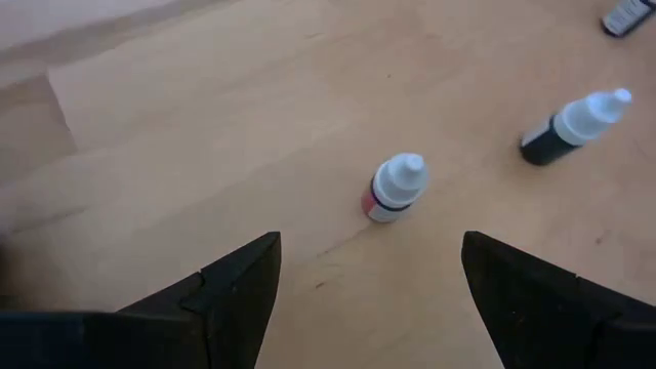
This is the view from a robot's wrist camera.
Tell the distance of the fingers tips to the bottle at x=586, y=117.
A. 10.5 centimetres
B. 16.1 centimetres
C. 6.9 centimetres
D. 4.5 centimetres
-> A. 10.5 centimetres
